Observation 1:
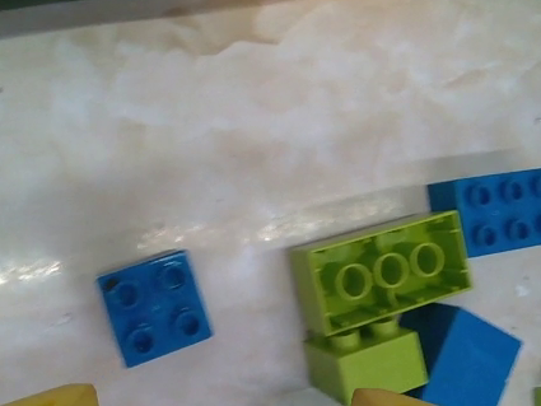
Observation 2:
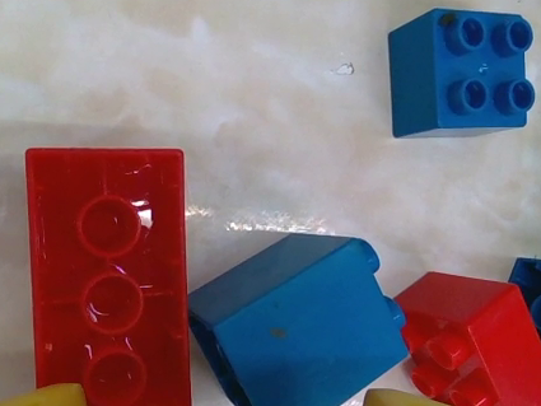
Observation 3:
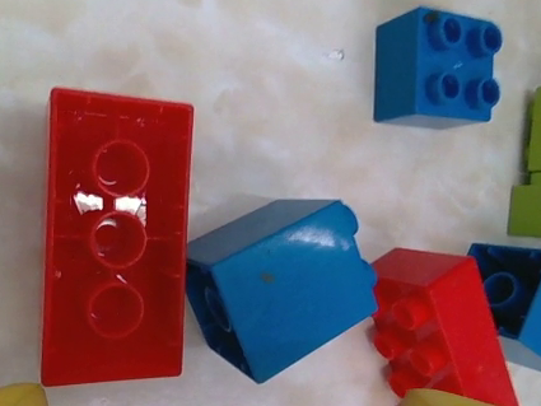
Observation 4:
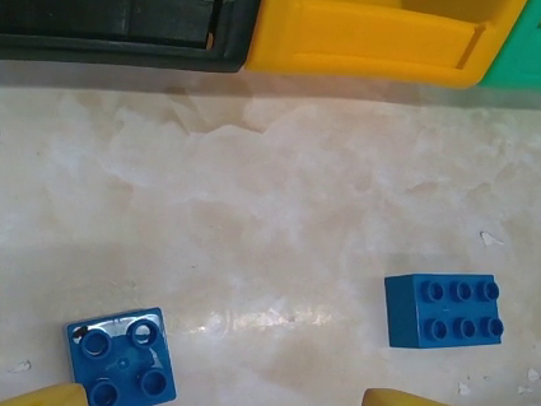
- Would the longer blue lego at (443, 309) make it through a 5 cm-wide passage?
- Yes.
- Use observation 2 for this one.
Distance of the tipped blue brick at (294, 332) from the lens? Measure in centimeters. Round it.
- Roughly 11 cm.
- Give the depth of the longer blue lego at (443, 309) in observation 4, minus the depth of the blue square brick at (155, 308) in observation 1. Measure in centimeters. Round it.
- 5 cm.
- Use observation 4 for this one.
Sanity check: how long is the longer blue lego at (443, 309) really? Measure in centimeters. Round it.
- Roughly 5 cm.
